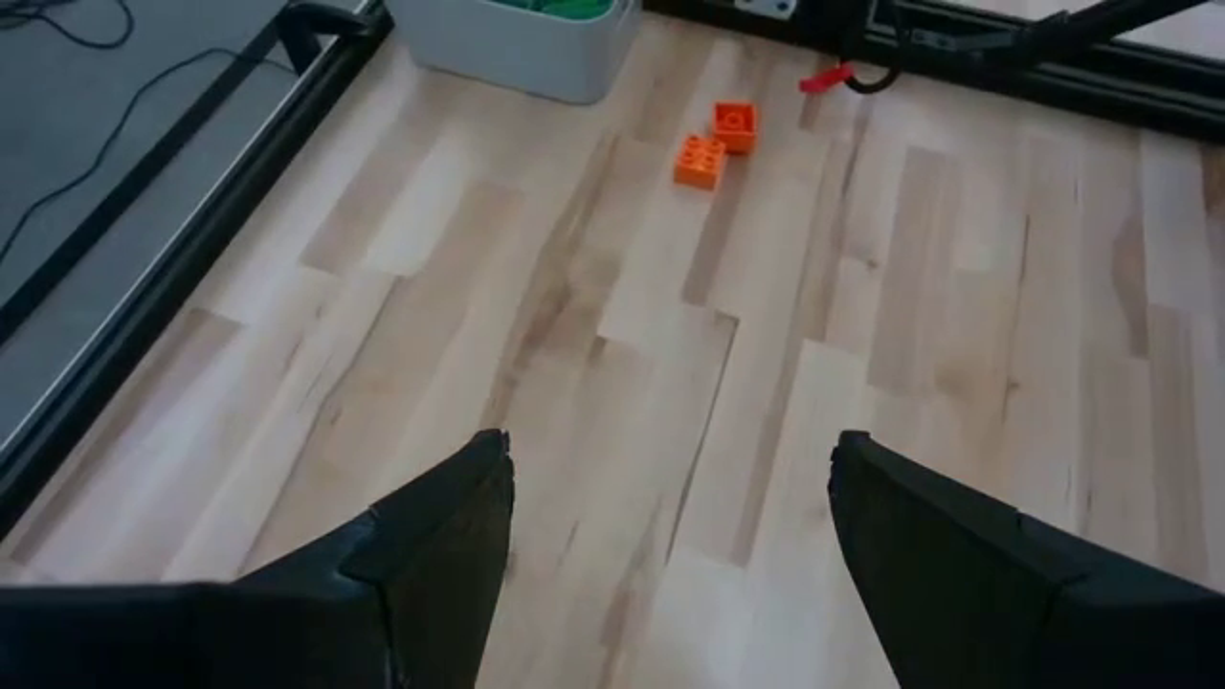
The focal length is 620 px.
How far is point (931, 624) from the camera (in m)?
0.077
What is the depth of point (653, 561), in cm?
34.9
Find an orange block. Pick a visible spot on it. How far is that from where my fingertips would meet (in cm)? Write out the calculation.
Where the fingertips would meet: pixel (675, 458), depth ~ 11.0 cm
Orange block: pixel (734, 113), depth ~ 46.9 cm
Ahead = object depth - fingertip depth = 46.9 - 11.0 = 35.9 cm
Right of the fingertips ~ 7.8 cm
Down from the fingertips ~ -19.9 cm
Total distance = sqrt(ahead**2 + right**2 + down**2) = sqrt(35.9**2 + 7.8**2 + (-19.9)**2) = 41.8 cm
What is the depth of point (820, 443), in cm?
38.1
